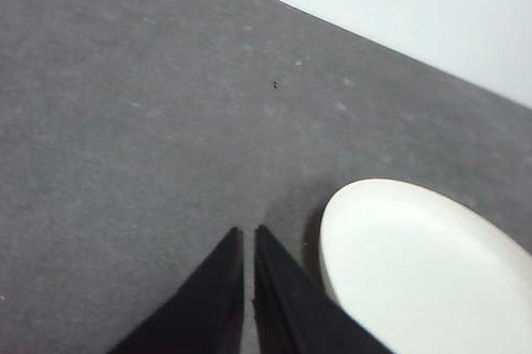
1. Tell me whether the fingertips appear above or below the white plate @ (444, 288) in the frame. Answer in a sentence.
The fingertips appear above the white plate @ (444, 288) in the frame.
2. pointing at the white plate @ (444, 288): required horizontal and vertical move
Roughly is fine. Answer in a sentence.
Shift 5 inches right and 6 inches down.
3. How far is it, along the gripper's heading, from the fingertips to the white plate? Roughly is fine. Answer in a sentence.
That'd be 7 inches.
